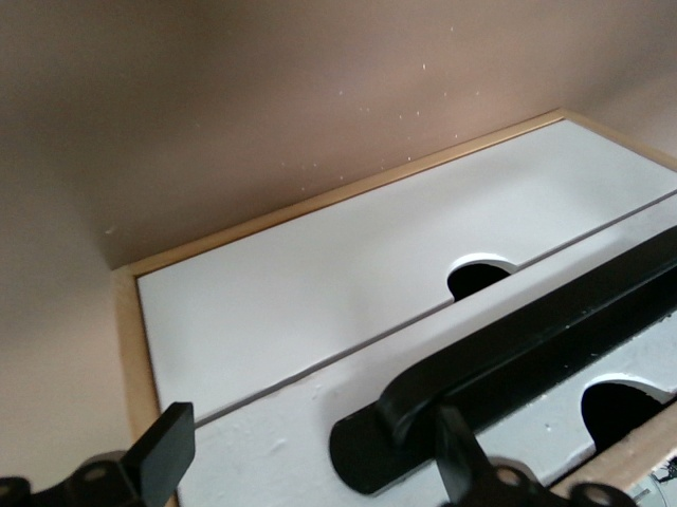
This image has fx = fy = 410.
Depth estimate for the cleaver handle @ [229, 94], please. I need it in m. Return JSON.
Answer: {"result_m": null}
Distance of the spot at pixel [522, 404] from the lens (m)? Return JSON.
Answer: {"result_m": 0.174}
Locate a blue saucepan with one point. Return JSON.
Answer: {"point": null}
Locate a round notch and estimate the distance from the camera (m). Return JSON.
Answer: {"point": [479, 279], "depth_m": 0.226}
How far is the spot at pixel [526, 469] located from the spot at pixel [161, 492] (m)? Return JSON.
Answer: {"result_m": 0.132}
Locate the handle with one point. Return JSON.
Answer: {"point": [508, 380]}
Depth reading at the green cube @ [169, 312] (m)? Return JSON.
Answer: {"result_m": null}
